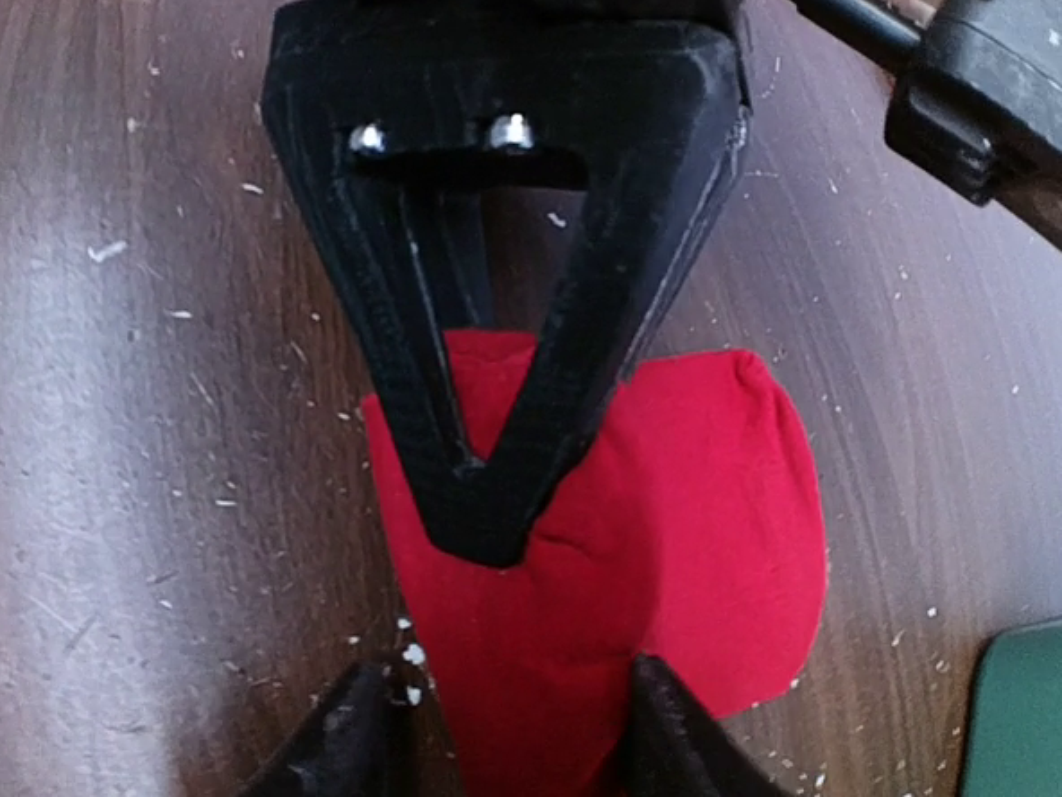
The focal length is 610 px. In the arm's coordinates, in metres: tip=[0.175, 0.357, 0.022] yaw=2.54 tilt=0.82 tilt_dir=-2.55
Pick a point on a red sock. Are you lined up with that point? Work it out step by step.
Red sock: pixel (677, 546)
Spot straight below the gripper: (505, 689)
Offset right in the image ≈ 0.042 m
Offset up in the image ≈ 0.024 m
Image right, in the arm's axes = (cos(yaw), sin(yaw)) = (cos(2.54), sin(2.54)) = (-0.824, 0.566)
Image up, in the arm's axes = (-sin(yaw), cos(yaw)) = (-0.566, -0.824)
Move = offset right × image right + offset up × image up = 0.042 × (-0.824, 0.566) + 0.024 × (-0.566, -0.824) = (-0.048, 0.004) m
Target = tip + move = (0.175, 0.357) + (-0.048, 0.004) = (0.127, 0.361) m
Length of the move = √((-0.048)² + 0.004²) = 0.048 m
Lined up (within 0.02 m)? 0.048 ≥ 0.02, so no
